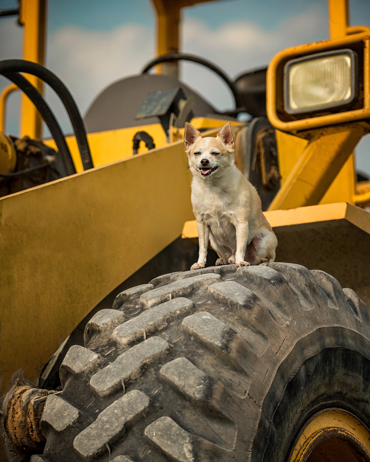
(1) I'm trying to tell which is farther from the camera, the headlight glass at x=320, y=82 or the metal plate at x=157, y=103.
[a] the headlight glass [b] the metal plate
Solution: b
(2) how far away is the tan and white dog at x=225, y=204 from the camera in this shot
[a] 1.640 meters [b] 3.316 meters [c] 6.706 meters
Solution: a
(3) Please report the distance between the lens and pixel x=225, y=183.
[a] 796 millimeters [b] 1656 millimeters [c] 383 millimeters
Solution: b
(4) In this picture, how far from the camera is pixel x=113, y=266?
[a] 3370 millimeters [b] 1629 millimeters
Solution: b
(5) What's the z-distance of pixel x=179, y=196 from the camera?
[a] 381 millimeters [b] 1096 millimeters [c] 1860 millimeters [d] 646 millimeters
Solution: c
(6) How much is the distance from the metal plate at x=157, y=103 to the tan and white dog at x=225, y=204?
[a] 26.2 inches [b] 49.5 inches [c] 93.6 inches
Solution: a
